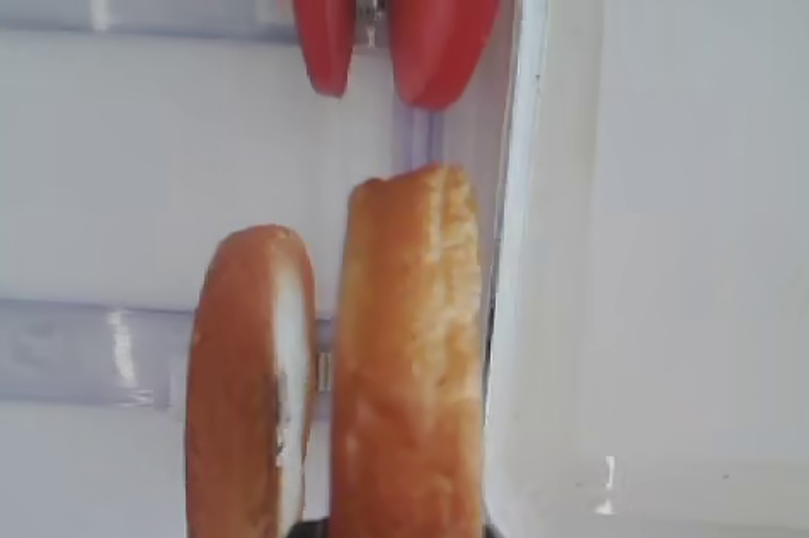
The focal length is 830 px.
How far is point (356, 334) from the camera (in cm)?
10.0
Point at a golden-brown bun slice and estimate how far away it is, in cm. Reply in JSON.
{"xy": [406, 530], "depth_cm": 9.3}
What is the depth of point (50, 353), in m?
0.276
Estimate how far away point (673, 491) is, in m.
0.279
